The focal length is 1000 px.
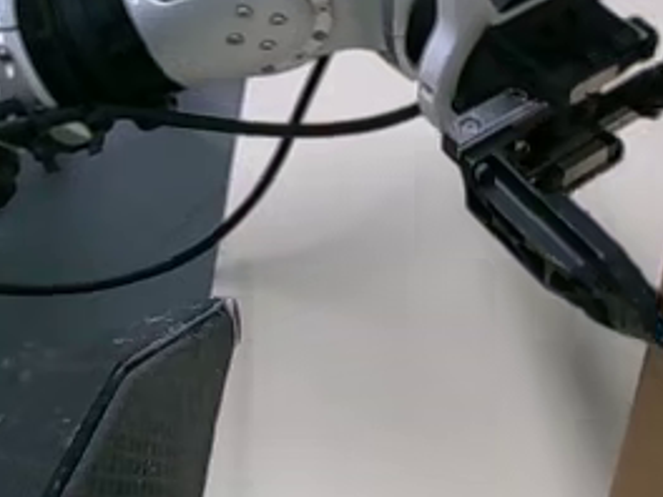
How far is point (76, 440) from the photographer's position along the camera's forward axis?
0.240 feet

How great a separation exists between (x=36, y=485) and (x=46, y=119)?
12.52 inches

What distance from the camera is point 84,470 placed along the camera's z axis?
71mm

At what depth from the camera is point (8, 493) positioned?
69 millimetres

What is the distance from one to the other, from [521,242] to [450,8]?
6.9 centimetres

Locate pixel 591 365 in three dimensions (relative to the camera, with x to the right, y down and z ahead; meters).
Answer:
(0.104, 0.047, 0.385)

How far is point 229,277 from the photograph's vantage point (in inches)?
17.73

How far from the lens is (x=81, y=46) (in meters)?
0.363

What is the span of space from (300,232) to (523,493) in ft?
0.542

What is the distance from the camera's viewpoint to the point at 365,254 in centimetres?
44.5

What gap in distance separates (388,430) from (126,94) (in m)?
0.160

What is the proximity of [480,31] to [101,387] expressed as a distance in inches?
8.63

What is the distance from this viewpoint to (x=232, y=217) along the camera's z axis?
1.521 feet

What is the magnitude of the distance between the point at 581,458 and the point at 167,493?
0.300 meters

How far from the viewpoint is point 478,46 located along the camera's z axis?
28.3 centimetres

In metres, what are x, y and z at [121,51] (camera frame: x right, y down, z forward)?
(-0.073, -0.070, 0.361)

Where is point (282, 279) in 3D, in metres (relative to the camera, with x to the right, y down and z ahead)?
(-0.020, 0.014, 0.444)

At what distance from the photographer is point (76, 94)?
372 mm
